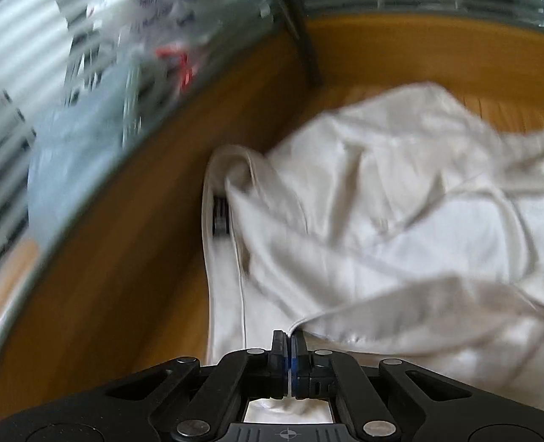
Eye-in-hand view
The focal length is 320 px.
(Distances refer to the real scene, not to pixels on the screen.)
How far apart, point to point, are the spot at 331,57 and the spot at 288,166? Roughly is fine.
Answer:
Roughly 23 centimeters in a straight line.
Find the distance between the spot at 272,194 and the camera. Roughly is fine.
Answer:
The spot at 272,194 sits about 30 centimeters away.
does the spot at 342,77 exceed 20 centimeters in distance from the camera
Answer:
yes
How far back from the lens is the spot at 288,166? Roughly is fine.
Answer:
Depth: 33 centimeters.
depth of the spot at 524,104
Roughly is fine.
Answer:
About 31 centimeters.
